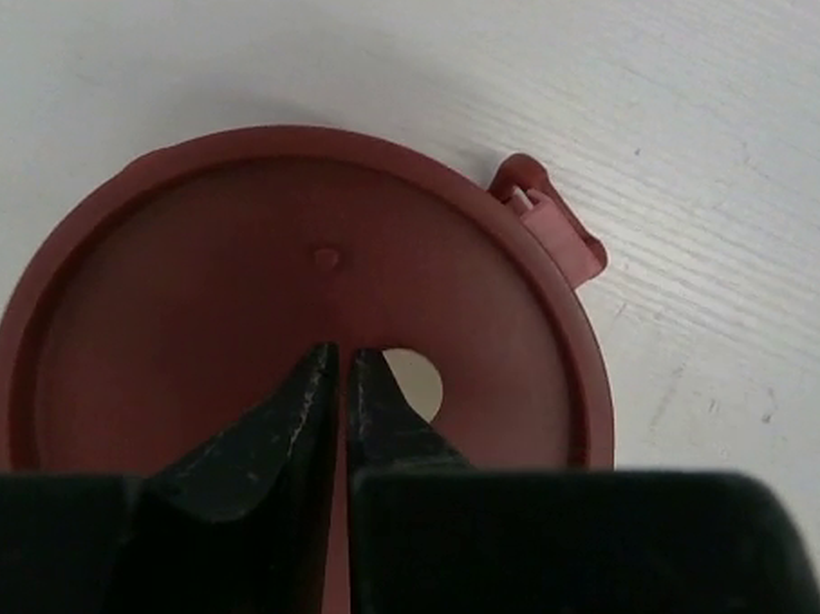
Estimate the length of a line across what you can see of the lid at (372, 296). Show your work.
Physical size ≈ 12.5 cm
Opposite edges: (11, 302), (573, 294)
Size in the image = √((573 − 11)² + (302 − 294)²) = 562 px
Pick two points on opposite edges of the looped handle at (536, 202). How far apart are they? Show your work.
Physical size ≈ 3.7 cm
Opposite edges: (502, 163), (597, 274)
Size in the image = √((597 − 502)² + (274 − 163)²) = 146 px
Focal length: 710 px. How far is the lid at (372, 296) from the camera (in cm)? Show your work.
Distance from the camera = focal length × physical size ÷ size in the image = 710 × 12.5 ÷ 562 = 15.8 cm
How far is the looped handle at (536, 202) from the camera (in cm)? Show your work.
Distance from the camera = focal length × physical size ÷ size in the image = 710 × 3.7 ÷ 146 = 18.0 cm
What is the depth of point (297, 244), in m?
0.160
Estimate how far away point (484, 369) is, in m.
0.160
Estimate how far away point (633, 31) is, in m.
0.208
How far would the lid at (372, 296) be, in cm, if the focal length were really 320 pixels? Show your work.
Distance from the camera = focal length × physical size ÷ size in the image = 320 × 12.5 ÷ 562 = 7.1 cm
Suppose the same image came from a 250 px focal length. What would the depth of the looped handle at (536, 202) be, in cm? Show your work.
Distance from the camera = focal length × physical size ÷ size in the image = 250 × 3.7 ÷ 146 = 6.3 cm
